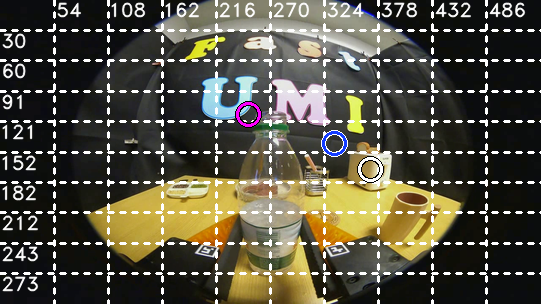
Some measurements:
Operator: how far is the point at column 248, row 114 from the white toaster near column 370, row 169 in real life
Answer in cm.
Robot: 61.3
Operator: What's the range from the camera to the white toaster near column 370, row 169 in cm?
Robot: 44.3
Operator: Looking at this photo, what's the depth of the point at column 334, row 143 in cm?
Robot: 74.3
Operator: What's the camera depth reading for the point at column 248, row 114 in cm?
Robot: 64.2
